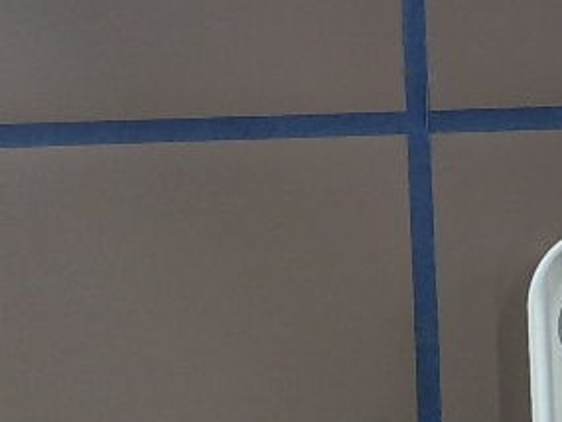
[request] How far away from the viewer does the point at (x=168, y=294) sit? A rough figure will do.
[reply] 39 cm
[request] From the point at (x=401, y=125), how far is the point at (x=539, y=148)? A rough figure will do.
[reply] 6 cm
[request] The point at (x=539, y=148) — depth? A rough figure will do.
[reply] 38 cm
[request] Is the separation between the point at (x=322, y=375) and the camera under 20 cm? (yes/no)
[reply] No
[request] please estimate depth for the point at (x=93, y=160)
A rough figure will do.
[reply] 40 cm
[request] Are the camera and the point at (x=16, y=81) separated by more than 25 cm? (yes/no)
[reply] Yes
